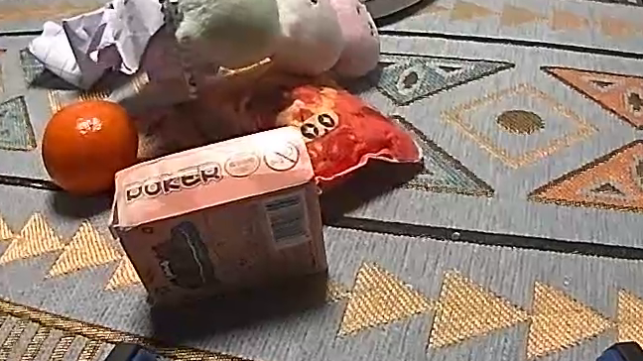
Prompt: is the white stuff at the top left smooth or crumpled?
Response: it looks crumpled.

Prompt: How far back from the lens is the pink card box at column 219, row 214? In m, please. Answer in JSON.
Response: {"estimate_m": 0.162}

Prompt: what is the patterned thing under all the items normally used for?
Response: covering the floor

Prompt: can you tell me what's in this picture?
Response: a pinkish box, an orange round fruit, a shiny red packet, some crumpled white material and a few soft-looking pastel things are sitting on a patterned rug.

